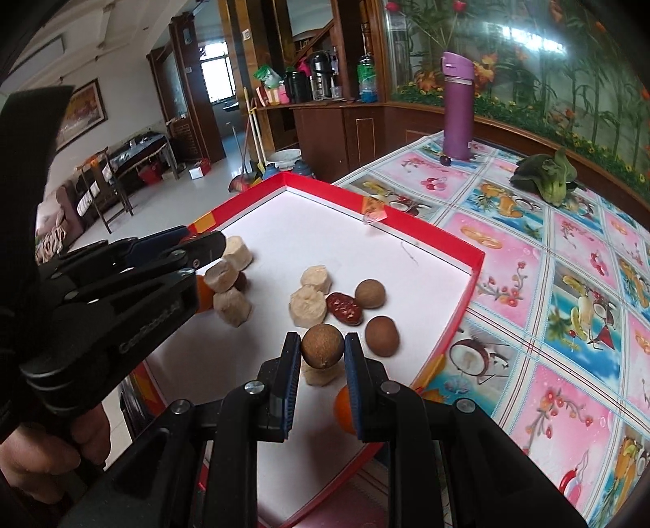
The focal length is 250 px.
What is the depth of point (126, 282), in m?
0.081
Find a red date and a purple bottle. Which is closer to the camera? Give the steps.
Red date: pixel (341, 305), depth ≈ 17.3 cm
Purple bottle: pixel (457, 105), depth ≈ 33.7 cm
Compare the depths: 17.3 < 33.7
Closer to the camera: red date
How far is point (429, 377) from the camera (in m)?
0.122
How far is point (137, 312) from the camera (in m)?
0.064
